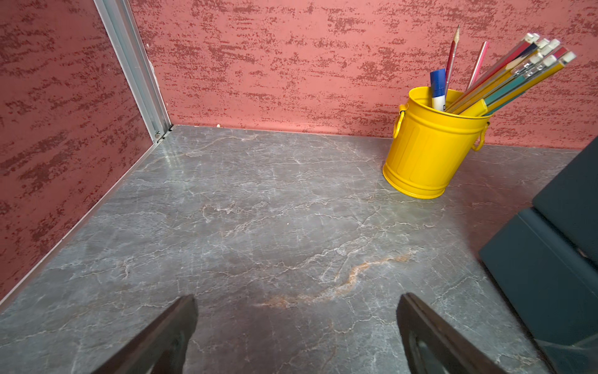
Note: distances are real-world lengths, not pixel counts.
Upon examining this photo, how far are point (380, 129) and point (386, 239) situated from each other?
0.903ft

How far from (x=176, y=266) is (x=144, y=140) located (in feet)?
1.067

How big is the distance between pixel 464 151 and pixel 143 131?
0.540 metres

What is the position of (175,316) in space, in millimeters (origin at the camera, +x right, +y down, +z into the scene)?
(-46, 47, 80)

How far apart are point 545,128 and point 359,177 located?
451mm

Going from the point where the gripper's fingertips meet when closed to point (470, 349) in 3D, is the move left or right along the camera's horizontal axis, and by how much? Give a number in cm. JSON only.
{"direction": "right", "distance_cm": 5.3}

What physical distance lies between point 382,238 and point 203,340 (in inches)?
8.01

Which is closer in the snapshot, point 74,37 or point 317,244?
point 317,244

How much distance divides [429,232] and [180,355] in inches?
10.77

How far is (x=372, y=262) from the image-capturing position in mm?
226

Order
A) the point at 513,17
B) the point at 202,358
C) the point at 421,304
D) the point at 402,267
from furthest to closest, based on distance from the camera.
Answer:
the point at 513,17 > the point at 402,267 > the point at 202,358 > the point at 421,304

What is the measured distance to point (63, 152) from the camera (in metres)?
0.276

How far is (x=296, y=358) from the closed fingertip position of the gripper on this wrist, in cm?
10.2

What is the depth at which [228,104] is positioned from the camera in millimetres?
426

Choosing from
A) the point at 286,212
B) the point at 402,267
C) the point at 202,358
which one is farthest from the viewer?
the point at 286,212

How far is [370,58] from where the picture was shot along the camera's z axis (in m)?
0.369

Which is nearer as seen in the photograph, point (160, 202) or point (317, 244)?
point (317, 244)

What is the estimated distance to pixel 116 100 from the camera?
35.1cm

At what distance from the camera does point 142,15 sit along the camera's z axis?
1.119 ft

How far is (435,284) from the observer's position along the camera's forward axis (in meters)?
0.213

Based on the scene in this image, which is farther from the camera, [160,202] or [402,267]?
[160,202]

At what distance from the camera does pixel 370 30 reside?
34.3 centimetres

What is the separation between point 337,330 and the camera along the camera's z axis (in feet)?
0.586

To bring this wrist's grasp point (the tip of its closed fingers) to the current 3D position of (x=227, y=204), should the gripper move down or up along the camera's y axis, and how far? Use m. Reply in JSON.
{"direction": "up", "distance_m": 0.027}

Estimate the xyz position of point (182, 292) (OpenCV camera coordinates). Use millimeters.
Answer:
(-105, 93, 194)

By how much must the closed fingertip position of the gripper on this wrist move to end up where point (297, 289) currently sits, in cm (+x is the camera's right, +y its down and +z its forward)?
(0.1, 4.3, 10.7)

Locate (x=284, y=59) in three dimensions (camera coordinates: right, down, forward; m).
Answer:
(-0.022, -0.210, 0.373)
